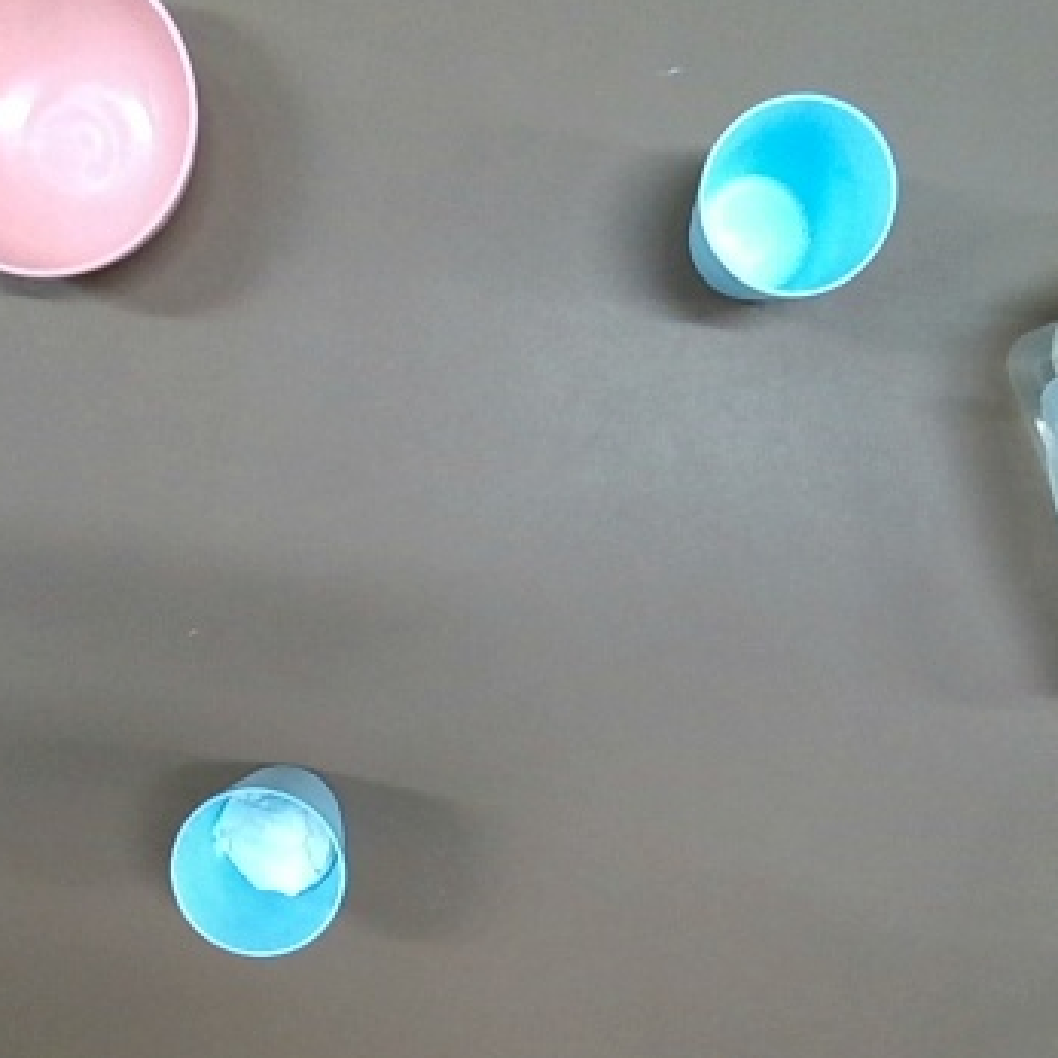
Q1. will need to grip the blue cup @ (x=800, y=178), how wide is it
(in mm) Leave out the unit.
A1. 83

